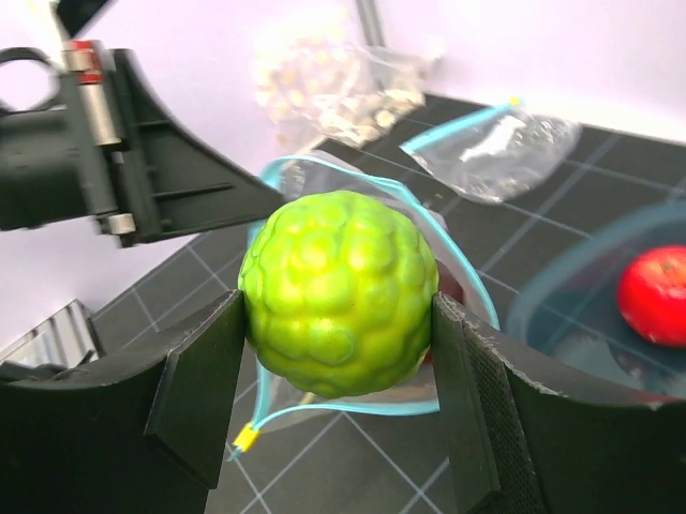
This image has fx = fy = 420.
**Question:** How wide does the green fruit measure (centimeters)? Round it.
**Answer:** 6 cm

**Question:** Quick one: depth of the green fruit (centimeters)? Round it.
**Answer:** 12 cm

